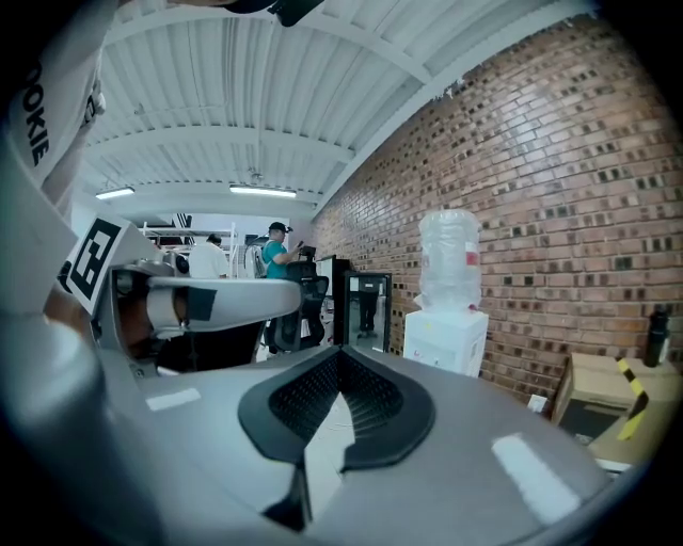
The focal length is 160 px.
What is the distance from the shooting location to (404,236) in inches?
48.56

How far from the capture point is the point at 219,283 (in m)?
0.088

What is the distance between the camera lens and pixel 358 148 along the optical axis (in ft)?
6.425

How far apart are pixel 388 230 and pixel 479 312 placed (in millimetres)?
1008

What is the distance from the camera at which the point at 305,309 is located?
1331mm

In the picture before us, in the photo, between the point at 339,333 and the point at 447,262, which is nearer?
the point at 447,262

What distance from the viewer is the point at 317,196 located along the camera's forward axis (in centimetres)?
339.2

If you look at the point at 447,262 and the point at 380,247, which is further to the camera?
the point at 380,247

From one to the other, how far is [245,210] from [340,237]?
7.555 feet

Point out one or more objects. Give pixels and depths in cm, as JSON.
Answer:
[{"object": "dispenser", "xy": [446, 340], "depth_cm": 50.8}]

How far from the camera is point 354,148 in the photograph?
2.008 metres

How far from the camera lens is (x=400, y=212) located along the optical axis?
1266 millimetres

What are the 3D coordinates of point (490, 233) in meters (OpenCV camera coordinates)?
(0.774, -0.189, 0.658)

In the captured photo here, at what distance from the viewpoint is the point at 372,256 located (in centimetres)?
162.0

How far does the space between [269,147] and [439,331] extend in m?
2.805

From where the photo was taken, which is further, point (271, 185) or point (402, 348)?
point (271, 185)

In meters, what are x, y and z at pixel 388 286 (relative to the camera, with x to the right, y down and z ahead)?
(0.357, 0.132, 1.201)

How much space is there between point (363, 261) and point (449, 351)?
1.363 metres
